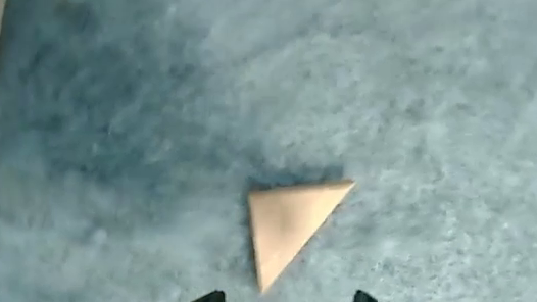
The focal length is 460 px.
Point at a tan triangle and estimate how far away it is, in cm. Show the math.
Pixel: (289, 214)
Opposite edges: (253, 192), (309, 238)
Size in pixels = sqrt((309 - 253)^2 + (238 - 192)^2) = 72 px
True size ≈ 2.4 cm
Depth = focal length * true size / size in pixels = 460 * 2.4 / 72 = 15.3 cm
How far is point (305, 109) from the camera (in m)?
0.147
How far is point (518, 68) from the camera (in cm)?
14.8
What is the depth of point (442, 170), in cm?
15.4
